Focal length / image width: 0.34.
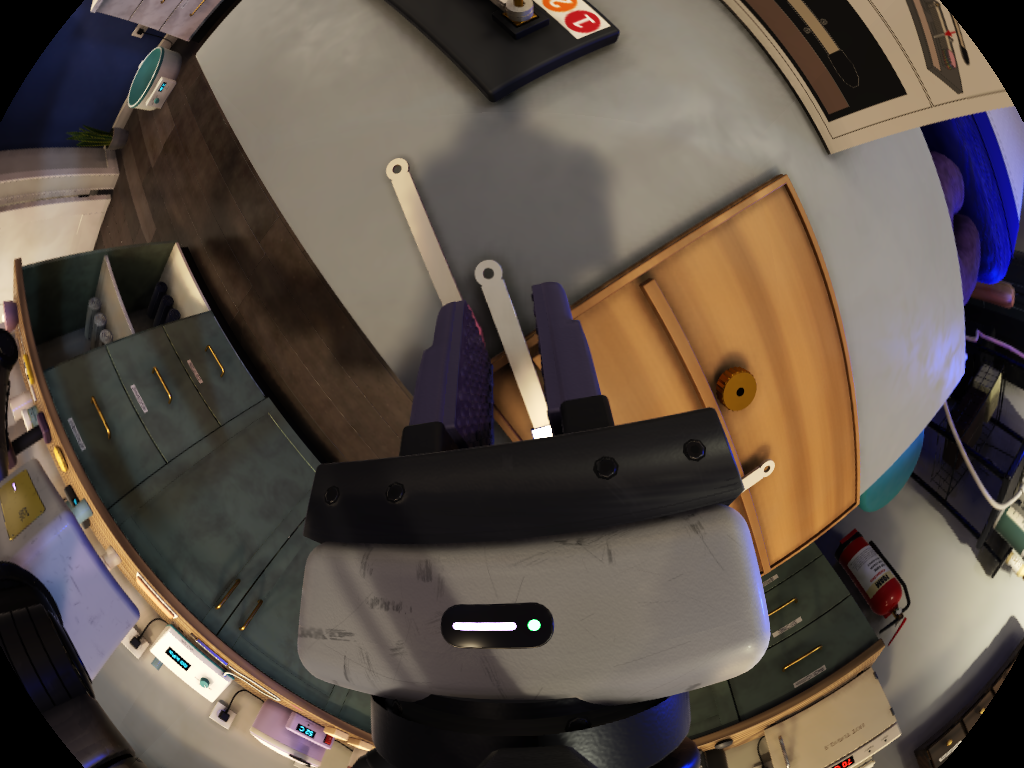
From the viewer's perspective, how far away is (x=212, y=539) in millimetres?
635

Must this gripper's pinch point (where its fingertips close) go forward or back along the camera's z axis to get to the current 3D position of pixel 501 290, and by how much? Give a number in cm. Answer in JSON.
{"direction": "forward", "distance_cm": 4.3}

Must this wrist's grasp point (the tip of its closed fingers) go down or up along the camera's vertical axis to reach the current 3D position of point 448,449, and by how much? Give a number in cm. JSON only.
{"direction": "down", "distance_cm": 3.7}

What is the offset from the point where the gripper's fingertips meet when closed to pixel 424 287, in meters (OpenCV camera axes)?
(-0.050, -0.036, 0.061)

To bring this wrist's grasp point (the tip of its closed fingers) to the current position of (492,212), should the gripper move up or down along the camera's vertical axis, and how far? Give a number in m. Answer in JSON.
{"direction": "up", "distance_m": 0.074}

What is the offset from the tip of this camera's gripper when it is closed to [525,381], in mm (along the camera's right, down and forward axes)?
(8, 19, 61)

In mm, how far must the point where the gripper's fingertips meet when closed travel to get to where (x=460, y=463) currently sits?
71

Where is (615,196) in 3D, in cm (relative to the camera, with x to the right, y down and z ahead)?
(5.7, -10.3, 16.5)

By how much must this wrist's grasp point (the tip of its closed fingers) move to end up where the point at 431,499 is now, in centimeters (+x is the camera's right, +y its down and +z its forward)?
(-1.5, 4.3, -6.4)

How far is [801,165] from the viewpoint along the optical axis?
138 mm

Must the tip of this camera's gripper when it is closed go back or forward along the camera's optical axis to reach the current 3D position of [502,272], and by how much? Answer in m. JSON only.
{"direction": "forward", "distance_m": 0.041}

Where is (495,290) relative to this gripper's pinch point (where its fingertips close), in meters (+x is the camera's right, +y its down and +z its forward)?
(-0.008, -0.028, 0.043)

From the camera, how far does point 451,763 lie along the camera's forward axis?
1.08 inches

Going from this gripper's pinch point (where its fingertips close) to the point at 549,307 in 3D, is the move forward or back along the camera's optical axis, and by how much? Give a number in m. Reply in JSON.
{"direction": "back", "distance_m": 0.027}

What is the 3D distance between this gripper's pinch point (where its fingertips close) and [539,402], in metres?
0.074

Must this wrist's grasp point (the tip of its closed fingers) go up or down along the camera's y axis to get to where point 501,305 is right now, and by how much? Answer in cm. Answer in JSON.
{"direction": "up", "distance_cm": 2.0}

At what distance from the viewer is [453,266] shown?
0.186 meters

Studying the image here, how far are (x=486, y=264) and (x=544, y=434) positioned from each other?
0.335 feet
